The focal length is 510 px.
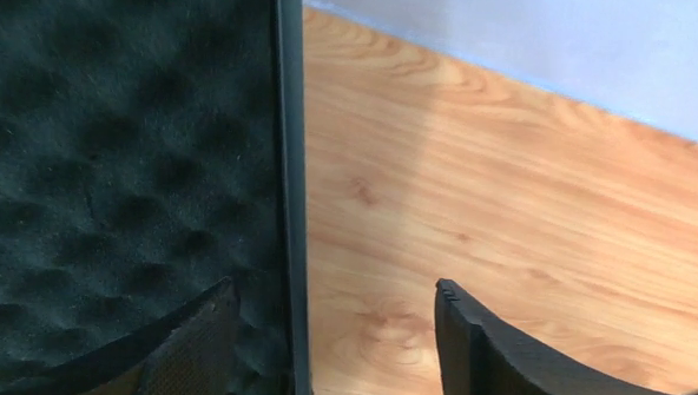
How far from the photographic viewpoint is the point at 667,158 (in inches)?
11.12

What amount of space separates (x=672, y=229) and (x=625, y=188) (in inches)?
1.37

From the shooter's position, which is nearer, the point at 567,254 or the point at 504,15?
the point at 504,15

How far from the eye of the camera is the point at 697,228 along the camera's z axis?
276 millimetres

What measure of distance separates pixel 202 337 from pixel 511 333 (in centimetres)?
6.5

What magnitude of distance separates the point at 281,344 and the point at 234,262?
3.4 cm

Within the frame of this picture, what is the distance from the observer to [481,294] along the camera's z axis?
25.7 centimetres

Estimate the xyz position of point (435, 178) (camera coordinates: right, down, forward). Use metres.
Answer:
(0.046, -0.010, 0.267)

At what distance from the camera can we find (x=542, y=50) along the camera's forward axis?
0.253 metres

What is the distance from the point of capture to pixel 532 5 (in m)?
0.226

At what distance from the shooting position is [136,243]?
153 millimetres

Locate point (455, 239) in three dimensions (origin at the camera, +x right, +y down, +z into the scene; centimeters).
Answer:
(5.5, 2.2, 26.2)

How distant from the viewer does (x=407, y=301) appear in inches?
9.95

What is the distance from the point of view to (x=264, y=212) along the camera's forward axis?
0.149m

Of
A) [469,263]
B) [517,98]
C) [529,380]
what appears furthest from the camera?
[517,98]

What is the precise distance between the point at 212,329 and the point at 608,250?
23.0cm

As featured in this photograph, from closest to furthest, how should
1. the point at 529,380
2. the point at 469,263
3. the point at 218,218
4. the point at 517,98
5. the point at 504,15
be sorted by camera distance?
the point at 529,380 → the point at 218,218 → the point at 504,15 → the point at 469,263 → the point at 517,98

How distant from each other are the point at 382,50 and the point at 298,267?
0.166 m

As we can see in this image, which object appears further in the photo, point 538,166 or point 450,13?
point 538,166

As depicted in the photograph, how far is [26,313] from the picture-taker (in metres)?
0.159

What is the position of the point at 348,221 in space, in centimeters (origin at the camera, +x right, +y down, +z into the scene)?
(0.0, 1.2, 25.8)

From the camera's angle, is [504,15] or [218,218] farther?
[504,15]

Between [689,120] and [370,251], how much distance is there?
0.186 m
